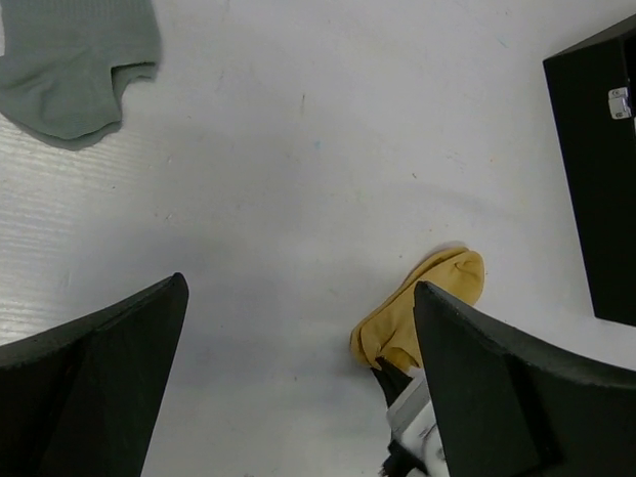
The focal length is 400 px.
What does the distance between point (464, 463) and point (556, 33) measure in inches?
20.30

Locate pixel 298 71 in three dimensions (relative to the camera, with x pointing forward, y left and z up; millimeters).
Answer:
(306, 15, 128)

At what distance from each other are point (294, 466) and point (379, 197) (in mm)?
242

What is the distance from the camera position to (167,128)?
0.866 feet

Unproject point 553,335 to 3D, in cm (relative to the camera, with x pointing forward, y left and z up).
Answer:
(50.5, -29.8, -12.3)

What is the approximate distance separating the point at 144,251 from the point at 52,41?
0.130 metres

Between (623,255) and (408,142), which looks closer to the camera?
(408,142)

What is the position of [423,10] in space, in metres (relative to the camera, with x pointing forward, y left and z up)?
(0.359, -0.095, 0.205)

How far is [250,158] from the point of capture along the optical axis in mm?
293

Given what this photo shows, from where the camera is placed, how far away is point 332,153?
0.326 meters

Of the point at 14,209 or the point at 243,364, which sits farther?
the point at 243,364

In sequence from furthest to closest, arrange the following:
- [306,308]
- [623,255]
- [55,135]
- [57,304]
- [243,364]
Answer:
[623,255] > [306,308] > [243,364] > [57,304] > [55,135]

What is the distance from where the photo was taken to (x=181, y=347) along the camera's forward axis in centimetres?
28.2

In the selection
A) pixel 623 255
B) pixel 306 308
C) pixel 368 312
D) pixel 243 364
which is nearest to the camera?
pixel 243 364

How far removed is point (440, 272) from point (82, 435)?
1.129 feet

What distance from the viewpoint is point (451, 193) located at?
1.299 ft

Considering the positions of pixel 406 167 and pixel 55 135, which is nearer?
pixel 55 135

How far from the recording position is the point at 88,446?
86 millimetres

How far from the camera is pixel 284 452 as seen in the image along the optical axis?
33.0 centimetres

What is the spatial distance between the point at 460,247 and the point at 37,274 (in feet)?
1.167

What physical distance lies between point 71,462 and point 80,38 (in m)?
0.232

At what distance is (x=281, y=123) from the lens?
0.302 meters

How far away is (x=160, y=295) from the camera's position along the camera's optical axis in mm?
123
